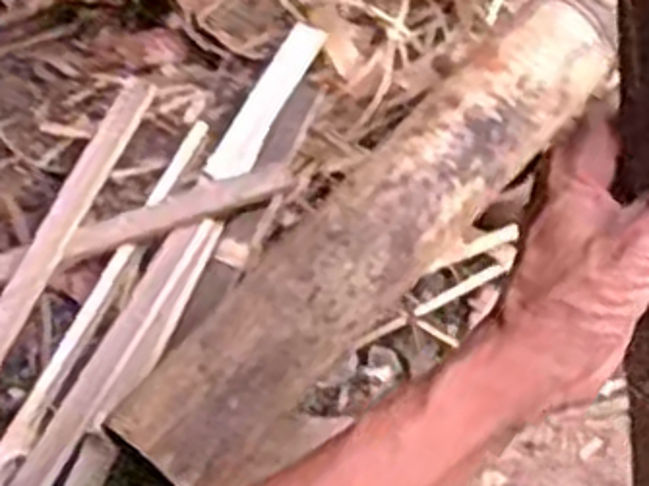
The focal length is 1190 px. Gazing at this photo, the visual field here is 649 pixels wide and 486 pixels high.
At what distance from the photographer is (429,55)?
2.757 feet

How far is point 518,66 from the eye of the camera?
755 mm

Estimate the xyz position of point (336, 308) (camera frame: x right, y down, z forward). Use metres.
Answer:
(0.007, 0.039, 0.700)

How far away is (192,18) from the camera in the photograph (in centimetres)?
94.5

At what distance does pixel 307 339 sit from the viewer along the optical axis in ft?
2.271

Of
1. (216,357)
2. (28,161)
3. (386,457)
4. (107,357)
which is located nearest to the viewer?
(386,457)

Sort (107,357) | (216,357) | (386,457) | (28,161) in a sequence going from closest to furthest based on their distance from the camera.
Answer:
(386,457) < (216,357) < (107,357) < (28,161)

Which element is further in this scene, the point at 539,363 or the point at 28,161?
the point at 28,161

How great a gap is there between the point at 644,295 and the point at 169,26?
1.921 ft

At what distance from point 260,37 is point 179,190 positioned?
157 millimetres

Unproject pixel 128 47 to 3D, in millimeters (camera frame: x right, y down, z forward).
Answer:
(-154, -154, 946)

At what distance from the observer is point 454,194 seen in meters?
0.732

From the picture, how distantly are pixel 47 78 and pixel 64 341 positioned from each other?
0.795 ft

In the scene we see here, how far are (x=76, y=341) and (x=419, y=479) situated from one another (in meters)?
0.419

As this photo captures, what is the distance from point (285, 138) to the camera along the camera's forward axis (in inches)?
33.27

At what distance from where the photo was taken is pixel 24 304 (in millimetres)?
813

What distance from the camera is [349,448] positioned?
1.423 ft

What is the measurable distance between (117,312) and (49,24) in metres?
0.282

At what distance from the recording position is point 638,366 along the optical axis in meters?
0.562

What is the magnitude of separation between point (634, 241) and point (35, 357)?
508 mm

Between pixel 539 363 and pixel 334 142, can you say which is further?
pixel 334 142

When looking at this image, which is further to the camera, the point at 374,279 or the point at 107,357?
the point at 107,357

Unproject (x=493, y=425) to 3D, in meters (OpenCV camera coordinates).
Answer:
(0.064, 0.069, 0.446)
